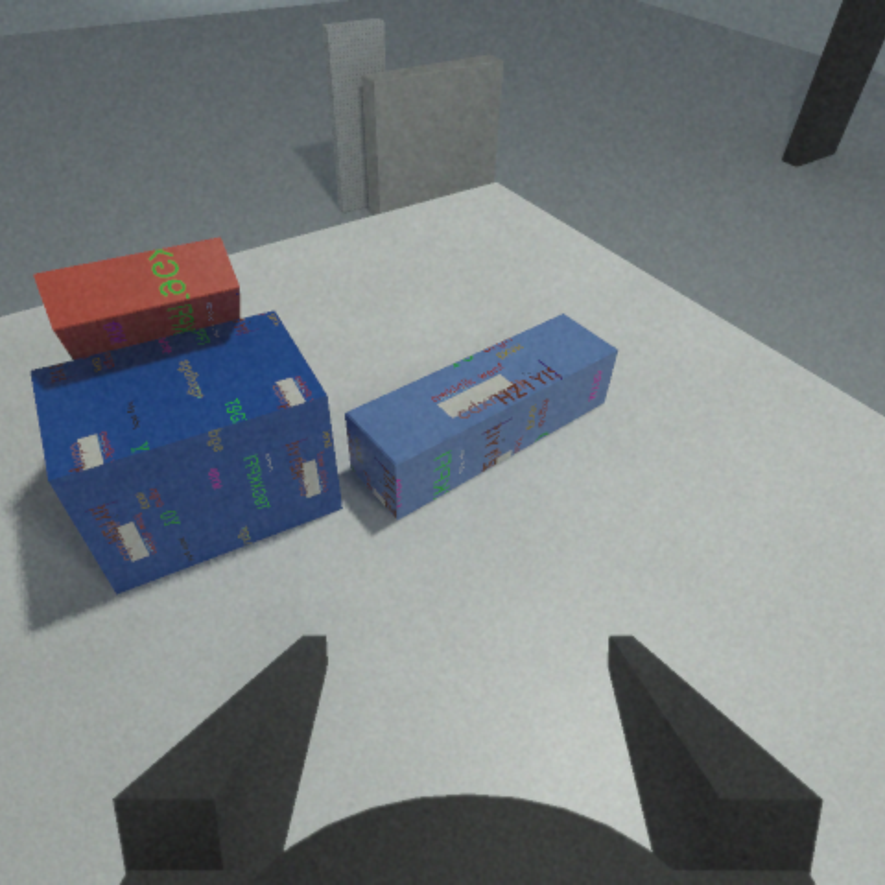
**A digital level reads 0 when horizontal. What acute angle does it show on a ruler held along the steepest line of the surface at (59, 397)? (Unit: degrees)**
0°

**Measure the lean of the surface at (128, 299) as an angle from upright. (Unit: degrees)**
57°

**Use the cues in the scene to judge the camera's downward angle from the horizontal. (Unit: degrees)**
45°

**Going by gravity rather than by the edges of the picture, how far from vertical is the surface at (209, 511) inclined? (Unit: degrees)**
0°

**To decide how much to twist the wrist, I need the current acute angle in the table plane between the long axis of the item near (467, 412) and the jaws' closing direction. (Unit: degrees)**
39°

